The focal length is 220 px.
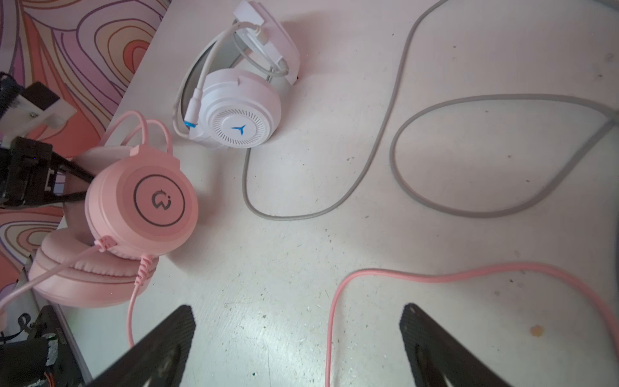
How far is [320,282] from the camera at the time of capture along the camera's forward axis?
217 millimetres

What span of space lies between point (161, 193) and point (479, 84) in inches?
13.17

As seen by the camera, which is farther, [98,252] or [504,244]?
[98,252]

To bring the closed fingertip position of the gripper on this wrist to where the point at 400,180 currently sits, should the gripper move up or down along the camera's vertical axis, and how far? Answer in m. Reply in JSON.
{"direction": "up", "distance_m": 0.061}

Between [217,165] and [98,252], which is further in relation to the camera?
[217,165]

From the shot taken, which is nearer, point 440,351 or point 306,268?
point 440,351

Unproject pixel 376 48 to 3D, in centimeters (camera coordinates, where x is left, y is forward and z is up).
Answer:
(-9.6, 26.2, 16.3)

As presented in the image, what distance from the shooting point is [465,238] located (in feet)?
0.577

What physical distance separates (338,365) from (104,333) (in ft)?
1.228

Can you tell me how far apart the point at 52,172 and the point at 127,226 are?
17.6 centimetres

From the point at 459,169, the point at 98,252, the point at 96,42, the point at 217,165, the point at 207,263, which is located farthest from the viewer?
the point at 96,42

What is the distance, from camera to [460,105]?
20.4 centimetres

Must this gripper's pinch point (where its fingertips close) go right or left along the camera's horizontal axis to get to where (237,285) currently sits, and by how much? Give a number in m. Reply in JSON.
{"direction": "left", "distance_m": 0.069}

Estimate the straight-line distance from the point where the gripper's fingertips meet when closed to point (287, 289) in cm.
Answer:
14.3

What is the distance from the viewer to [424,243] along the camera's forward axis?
18.7cm

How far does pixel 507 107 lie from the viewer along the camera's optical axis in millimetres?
188

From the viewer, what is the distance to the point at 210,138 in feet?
0.925

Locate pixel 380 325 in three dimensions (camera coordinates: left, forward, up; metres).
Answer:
(-0.072, 0.185, -0.106)

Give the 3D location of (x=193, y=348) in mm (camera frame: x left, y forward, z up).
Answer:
(124, 260, -176)

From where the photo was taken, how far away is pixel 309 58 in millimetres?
306

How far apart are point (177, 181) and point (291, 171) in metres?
0.134

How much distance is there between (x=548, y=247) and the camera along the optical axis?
154mm

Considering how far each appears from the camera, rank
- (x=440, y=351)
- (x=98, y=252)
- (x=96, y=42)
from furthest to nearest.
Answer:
(x=96, y=42), (x=98, y=252), (x=440, y=351)

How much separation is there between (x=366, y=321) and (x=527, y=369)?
0.103 meters

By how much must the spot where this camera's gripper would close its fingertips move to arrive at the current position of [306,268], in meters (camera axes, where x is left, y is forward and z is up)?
(-0.011, 0.132, -0.024)

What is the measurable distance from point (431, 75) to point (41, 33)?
761 millimetres

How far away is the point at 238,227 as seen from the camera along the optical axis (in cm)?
28.0
